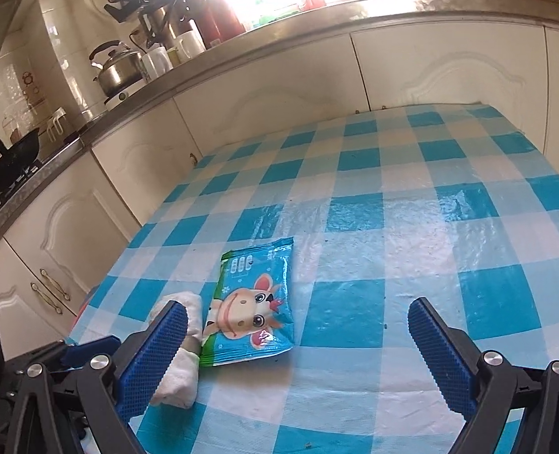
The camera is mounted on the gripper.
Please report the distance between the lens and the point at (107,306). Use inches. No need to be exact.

roughly 11 inches

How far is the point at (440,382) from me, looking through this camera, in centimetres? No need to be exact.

roughly 7 centimetres

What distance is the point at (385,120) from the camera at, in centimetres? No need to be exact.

roughly 41 centimetres

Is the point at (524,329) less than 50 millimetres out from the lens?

no

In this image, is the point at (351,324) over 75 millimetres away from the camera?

yes

